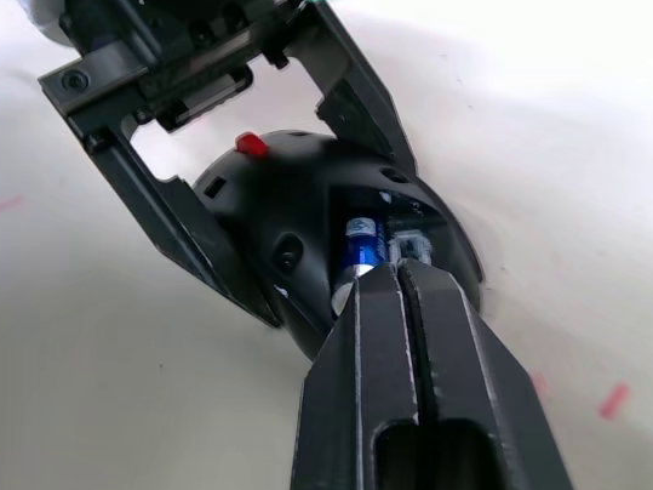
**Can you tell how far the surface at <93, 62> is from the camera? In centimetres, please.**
12.2 centimetres.

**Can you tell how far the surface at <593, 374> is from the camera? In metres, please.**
0.122 metres.

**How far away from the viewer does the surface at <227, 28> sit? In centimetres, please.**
13.2 centimetres.

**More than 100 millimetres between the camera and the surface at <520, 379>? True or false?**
False.

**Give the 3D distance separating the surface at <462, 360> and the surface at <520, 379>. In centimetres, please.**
0.9 centimetres.

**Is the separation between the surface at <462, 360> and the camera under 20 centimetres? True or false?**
True.

